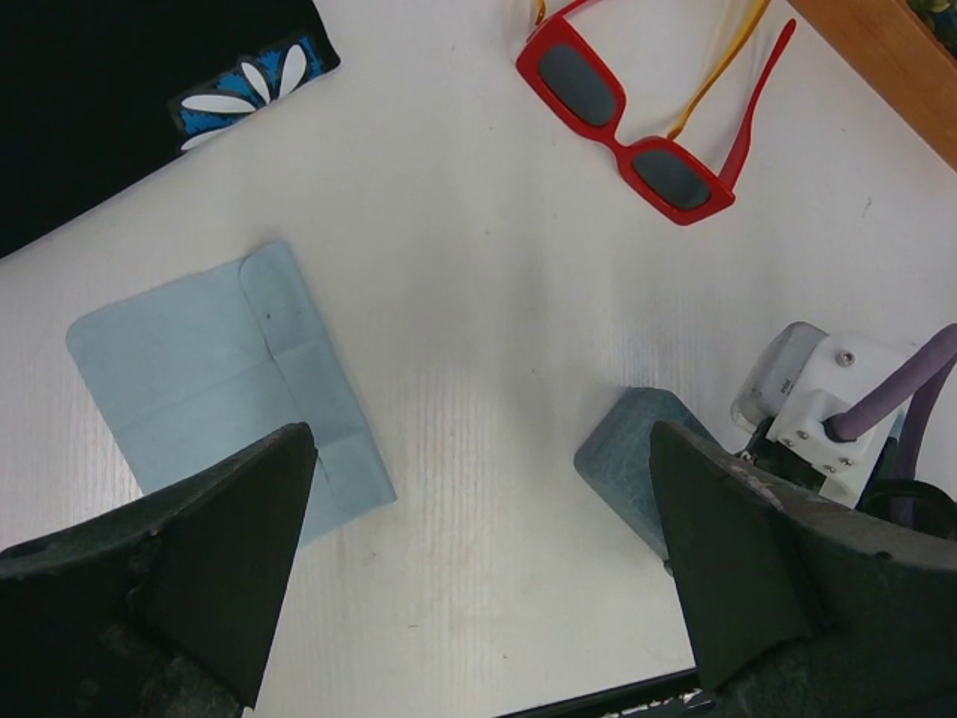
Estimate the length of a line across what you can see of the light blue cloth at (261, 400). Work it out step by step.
Physical size ≈ 10.1 cm
Edges: (128, 459), (340, 365)
Apparent size = √((340 - 128)² + (459 - 365)²) = 232 px
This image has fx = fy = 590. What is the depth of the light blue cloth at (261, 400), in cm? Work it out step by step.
Distance = focal length × physical size / apparent size = 590 × 10.1 / 232 = 25.7 cm
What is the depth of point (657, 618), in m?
0.358
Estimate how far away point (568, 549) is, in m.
0.336
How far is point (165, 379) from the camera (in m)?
0.261
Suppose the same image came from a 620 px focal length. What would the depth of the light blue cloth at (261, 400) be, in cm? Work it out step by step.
Distance = focal length × physical size / apparent size = 620 × 10.1 / 232 = 27.0 cm
